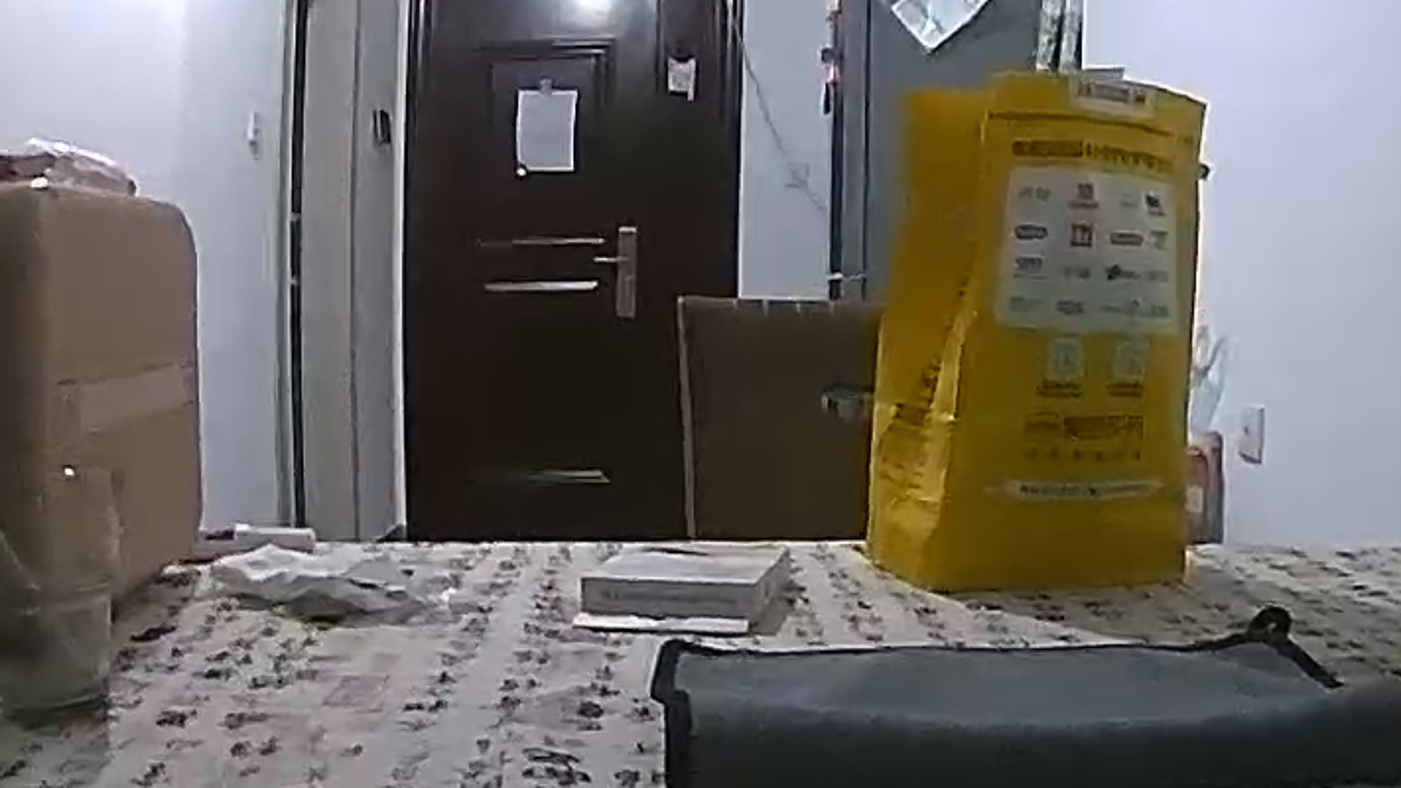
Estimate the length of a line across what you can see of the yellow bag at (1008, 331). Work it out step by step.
Real size ≈ 19.2 cm
Edges: (881, 326), (1188, 339)
Apparent size = √((1188 − 881)² + (339 − 326)²) = 307 px
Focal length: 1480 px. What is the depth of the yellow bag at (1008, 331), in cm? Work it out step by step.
Distance from the camera = focal length × real size / apparent size = 1480 × 19.2 / 307 = 92.6 cm
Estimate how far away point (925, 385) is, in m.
0.901
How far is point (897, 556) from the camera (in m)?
0.910
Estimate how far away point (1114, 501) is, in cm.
88.5
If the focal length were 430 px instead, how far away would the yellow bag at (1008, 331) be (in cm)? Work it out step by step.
Distance from the camera = focal length × real size / apparent size = 430 × 19.2 / 307 = 26.9 cm
